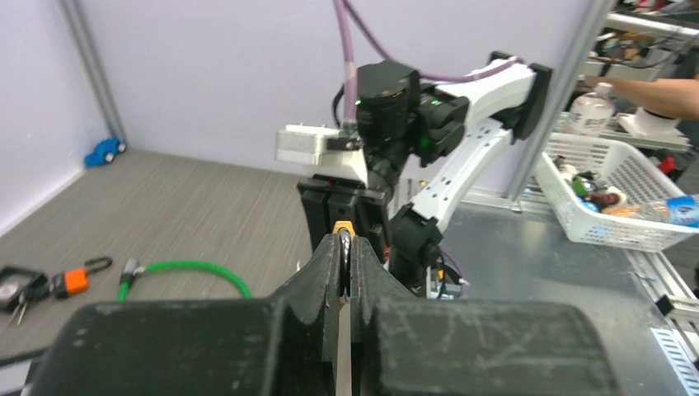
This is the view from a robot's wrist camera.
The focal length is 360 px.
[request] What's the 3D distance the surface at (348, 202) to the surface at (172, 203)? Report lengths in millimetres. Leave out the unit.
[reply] 609
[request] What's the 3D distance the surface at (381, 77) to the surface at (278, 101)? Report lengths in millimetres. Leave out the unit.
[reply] 545
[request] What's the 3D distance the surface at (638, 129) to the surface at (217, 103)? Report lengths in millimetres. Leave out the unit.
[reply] 1258
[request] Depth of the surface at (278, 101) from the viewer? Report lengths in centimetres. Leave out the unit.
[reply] 81.4
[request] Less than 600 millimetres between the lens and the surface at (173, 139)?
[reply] No
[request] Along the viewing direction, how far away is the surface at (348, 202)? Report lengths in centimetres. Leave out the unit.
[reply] 28.5
